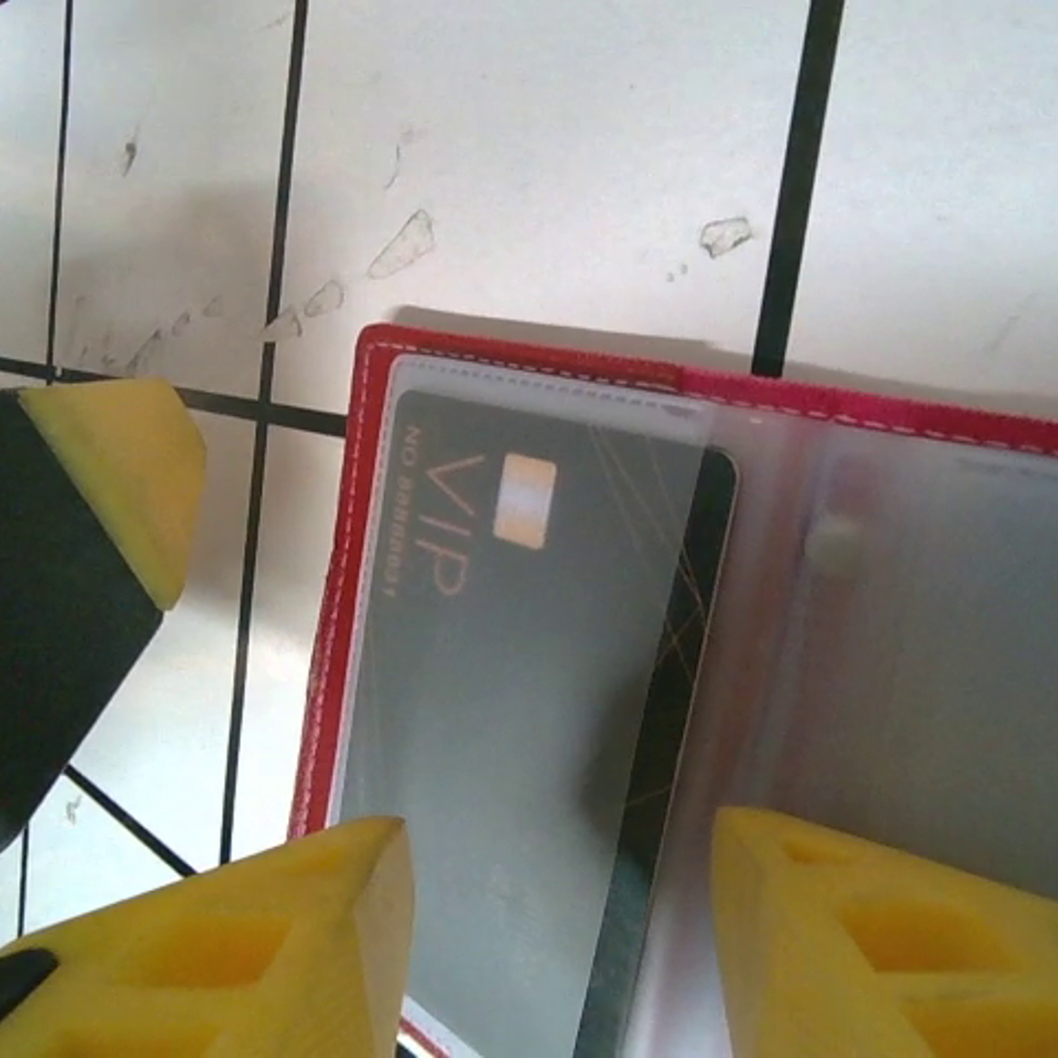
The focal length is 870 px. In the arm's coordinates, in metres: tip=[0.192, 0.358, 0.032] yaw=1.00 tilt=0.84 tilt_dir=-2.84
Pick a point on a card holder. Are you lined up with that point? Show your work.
Card holder: at (973, 616)
Spot straight below the gripper: (644, 824)
Error right in the picture: about 0.037 m
Error up in the picture: about 0.025 m
Picture right, in the arm's axes = (cos(yaw), sin(yaw)) = (cos(1.00), sin(1.00)) = (0.540, 0.841)
Picture up, in the arm's axes = (-sin(yaw), cos(yaw)) = (-0.841, 0.540)
Move = error right * picture right + error up * picture up = 0.037 * (0.540, 0.841) + 0.025 * (-0.841, 0.540) = (-0.001, 0.045) m
Goal = tip + move = (0.192, 0.358) + (-0.001, 0.045) = (0.191, 0.403) m
Length of the move = sqrt((-0.001)^2 + 0.045^2) = 0.045 m
Lined up (within 0.02 m)? 0.045 >= 0.02, so no
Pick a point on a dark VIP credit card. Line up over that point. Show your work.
Dark VIP credit card: at (547, 556)
Spot straight below the gripper: (644, 824)
Error right in the picture: about -0.011 m
Error up in the picture: about 0.032 m
Picture right, in the arm's axes = (cos(yaw), sin(yaw)) = (cos(1.00), sin(1.00)) = (0.540, 0.841)
Picture up, in the arm's axes = (-sin(yaw), cos(yaw)) = (-0.841, 0.540)
Move = error right * picture right + error up * picture up = -0.011 * (0.540, 0.841) + 0.032 * (-0.841, 0.540) = (-0.033, 0.008) m
Goal = tip + move = (0.192, 0.358) + (-0.033, 0.008) = (0.159, 0.366) m
Length of the move = sqrt((-0.033)^2 + 0.008^2) = 0.034 m
Already lined up (within 0.02 m)? 0.034 >= 0.02, so no
